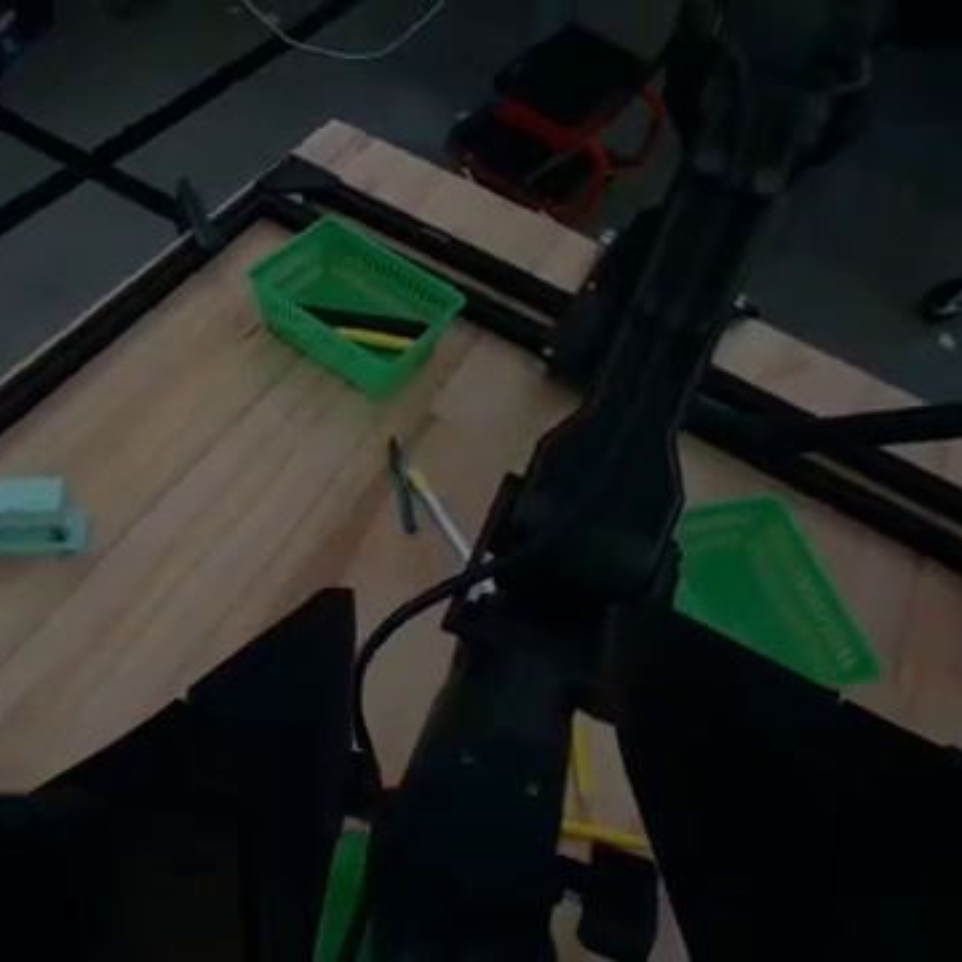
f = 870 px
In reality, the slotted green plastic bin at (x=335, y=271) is 16.0 centimetres wide.
